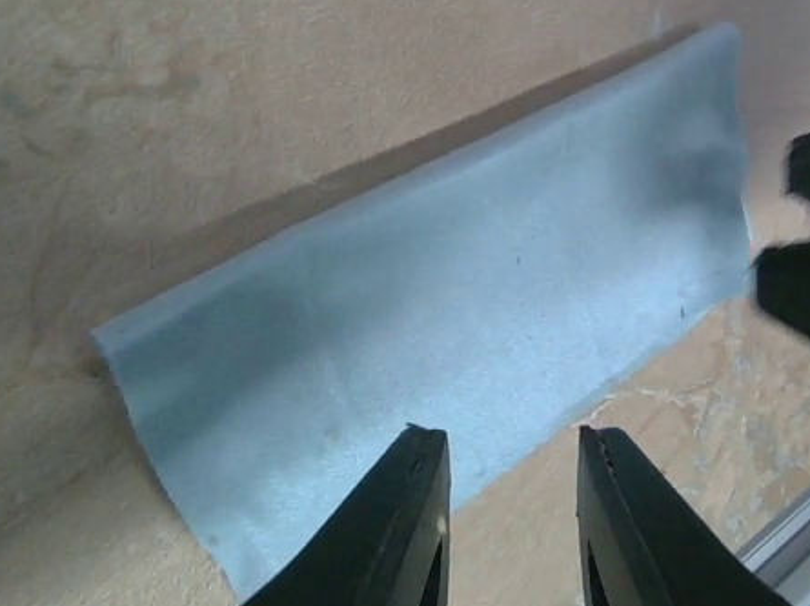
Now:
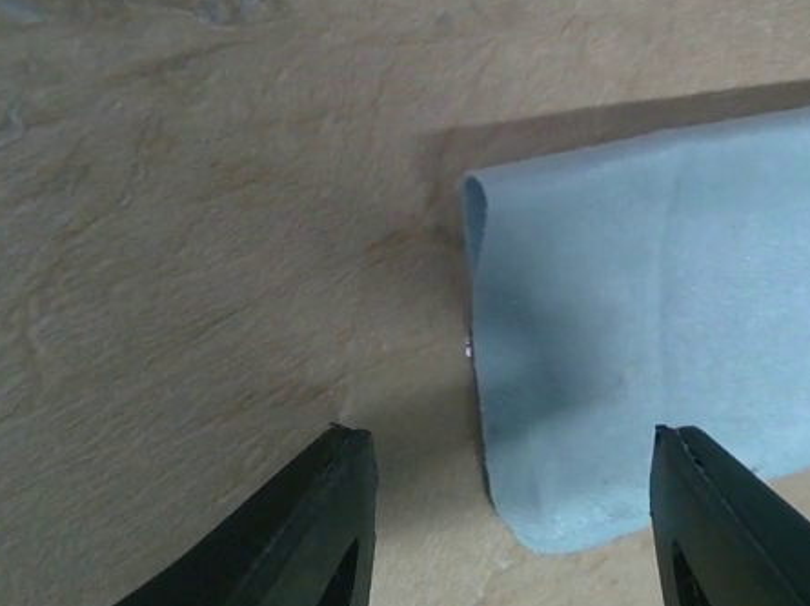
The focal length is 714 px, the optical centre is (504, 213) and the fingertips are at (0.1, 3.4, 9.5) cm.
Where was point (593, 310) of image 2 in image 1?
[271, 399]
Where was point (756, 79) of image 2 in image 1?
[359, 147]
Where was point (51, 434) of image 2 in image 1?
out of view
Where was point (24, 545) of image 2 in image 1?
out of view
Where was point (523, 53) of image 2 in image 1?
[101, 178]
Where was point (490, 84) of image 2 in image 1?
[72, 215]
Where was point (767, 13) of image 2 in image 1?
[354, 87]
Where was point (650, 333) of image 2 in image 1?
[337, 401]
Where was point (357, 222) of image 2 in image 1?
out of view
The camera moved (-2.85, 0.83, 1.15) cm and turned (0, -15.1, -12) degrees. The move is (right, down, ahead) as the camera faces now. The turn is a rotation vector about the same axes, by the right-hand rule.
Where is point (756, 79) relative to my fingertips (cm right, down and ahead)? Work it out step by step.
Match in image 1: (359, 147)
Lens distortion: small
Corrected for the turn = (359, 147) rotated by (0, 15.1, 12) degrees = (564, 139)
Parallax in x = 564 − 756 = -192 px
Pixels from centre = 564 − 504 = 60 px
Depth = (focal length × move right − pixels from centre × move ahead) ÷ parallax = (714 × (-2.85) − 60 × 1.15) ÷ (-192) = (-2034.9 − 69) ÷ (-192) = -2103.9 ÷ (-192) = 11.0 cm
Right of the camera = (x − centre x) × depth ÷ focal length = (756 − 504) × 11.0 ÷ 714 = 3.9 cm
Down from the camera = (y − centre y) × depth ÷ focal length = (79 − 213) × 11.0 ÷ 714 = -2.1 cm
From the fingertips = (right, down, depth) − fingertips = (3.9, -2.1, 11.0) − (0.1, 3.4, 9.5) = (3.8, -5.5, 1.5) cm
Between the fingers? no
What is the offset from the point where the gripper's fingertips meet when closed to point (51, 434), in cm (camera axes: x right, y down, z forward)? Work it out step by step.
Match in image 1: out of view, so can't triangulate
Depth by eye ≈ 8.5 cm
Right of the camera = (x − centre x) × depth ÷ focal length = (51 − 504) × 8.5 ÷ 714 = -5.4 cm
Down from the camera = (y − centre y) × depth ÷ focal length = (434 − 213) × 8.5 ÷ 714 = 2.6 cm
From the fingertips = (right, down, depth) − fingertips = (-5.4, 2.6, 8.5) − (0.1, 3.4, 9.5) = (-5.5, -0.8, -1.0) cm
Between the fingers? no
